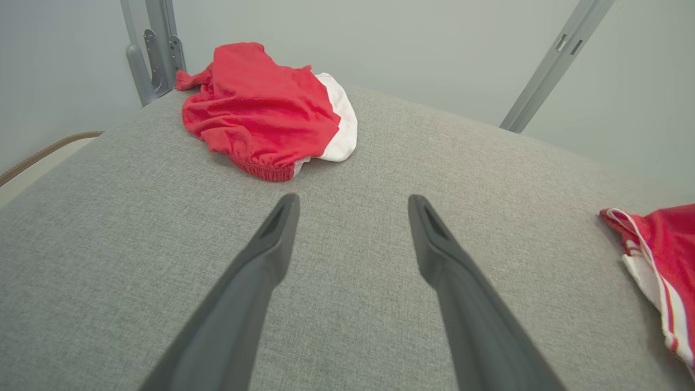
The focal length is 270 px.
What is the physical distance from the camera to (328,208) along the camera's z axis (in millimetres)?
242

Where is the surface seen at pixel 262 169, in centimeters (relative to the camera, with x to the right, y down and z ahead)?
(-7.5, -2.4, 24.0)

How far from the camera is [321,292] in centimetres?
19.5

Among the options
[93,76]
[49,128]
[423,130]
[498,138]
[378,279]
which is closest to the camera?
[378,279]

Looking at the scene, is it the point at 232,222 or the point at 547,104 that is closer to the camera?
the point at 232,222

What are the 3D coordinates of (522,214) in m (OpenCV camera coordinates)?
(0.186, 0.020, 0.287)

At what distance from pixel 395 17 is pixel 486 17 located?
8.19 inches

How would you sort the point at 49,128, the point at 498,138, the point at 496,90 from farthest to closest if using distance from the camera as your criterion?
the point at 496,90 → the point at 49,128 → the point at 498,138

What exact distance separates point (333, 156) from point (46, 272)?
0.230 m

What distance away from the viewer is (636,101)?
2.178ft

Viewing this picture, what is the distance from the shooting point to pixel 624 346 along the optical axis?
0.687 feet

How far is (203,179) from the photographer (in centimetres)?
24.1

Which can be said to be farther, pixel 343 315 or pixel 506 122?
pixel 506 122

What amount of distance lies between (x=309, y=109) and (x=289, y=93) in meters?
0.027

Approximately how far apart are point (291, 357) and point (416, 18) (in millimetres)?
725

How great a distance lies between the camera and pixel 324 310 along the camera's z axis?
0.189m

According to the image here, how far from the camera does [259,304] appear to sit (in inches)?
2.80

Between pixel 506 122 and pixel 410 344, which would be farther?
pixel 506 122

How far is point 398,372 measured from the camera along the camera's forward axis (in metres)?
0.176

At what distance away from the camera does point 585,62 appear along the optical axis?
0.631 metres

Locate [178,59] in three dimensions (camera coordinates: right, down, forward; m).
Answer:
(-0.501, -0.405, 0.775)

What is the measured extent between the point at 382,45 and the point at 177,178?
62.5cm

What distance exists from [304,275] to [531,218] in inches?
9.57
